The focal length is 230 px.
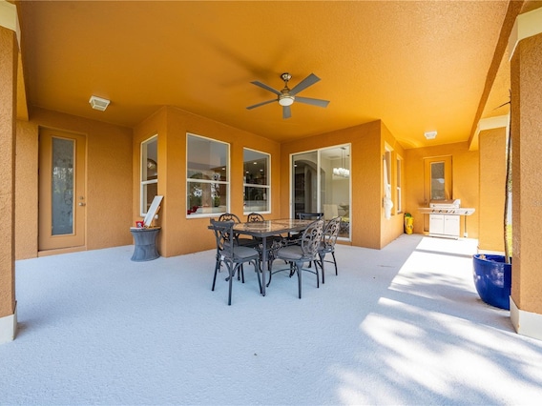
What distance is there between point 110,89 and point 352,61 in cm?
345

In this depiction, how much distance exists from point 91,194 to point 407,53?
18.9 ft

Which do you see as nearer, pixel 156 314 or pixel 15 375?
pixel 15 375

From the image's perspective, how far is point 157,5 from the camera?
1997mm

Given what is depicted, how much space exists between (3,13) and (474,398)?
12.8 ft

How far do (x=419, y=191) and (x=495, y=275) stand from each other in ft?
19.2

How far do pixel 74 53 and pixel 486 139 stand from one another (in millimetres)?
6583

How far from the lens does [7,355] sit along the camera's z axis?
4.89ft

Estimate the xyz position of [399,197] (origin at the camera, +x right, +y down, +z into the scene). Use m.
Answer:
(3.84, -0.16, 7.25)

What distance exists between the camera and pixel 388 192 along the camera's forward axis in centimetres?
567

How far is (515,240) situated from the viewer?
6.87 feet

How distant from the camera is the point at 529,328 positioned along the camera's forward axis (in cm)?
188

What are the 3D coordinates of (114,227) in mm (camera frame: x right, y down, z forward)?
(-3401, 527, 4944)

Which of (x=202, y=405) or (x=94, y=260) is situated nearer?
(x=202, y=405)

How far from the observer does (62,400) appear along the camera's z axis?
117 centimetres

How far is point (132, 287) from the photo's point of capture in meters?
2.72

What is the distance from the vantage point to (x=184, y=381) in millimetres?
1323

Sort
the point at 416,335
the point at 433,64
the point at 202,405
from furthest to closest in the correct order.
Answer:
the point at 433,64 → the point at 416,335 → the point at 202,405

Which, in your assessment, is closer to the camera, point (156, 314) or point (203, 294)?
point (156, 314)

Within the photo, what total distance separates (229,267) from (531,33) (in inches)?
127

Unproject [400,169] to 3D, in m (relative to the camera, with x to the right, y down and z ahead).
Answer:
(3.90, -1.03, 7.30)

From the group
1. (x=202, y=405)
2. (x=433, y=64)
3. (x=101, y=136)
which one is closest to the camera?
(x=202, y=405)

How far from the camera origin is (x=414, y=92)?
12.5ft
